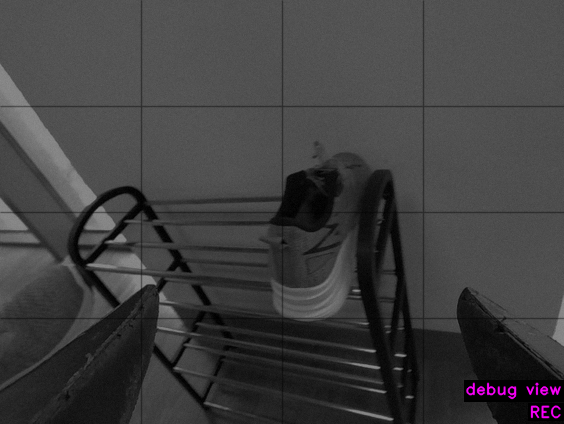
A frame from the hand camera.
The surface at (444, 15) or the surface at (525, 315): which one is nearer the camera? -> When the surface at (444, 15) and the surface at (525, 315) are compared by distance to the camera, the closer is the surface at (444, 15).
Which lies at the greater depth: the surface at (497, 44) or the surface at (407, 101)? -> Comparing the surface at (407, 101) and the surface at (497, 44), the more distant object is the surface at (407, 101).
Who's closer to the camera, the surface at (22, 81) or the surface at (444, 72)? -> The surface at (22, 81) and the surface at (444, 72) differ in depth, and the closer of them is the surface at (444, 72).
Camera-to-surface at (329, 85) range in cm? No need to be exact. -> The camera sees the surface at (329, 85) at a depth of 46 cm.
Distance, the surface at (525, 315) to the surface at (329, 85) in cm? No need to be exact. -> Taking depth into account, the surface at (525, 315) and the surface at (329, 85) are 53 cm apart.
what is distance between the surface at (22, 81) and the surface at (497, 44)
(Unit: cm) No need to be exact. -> The segment joining the surface at (22, 81) and the surface at (497, 44) has a length of 74 cm.
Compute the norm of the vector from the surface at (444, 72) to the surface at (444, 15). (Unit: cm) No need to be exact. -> In the real scene, the surface at (444, 72) and the surface at (444, 15) are separated by 6 cm, point to point.
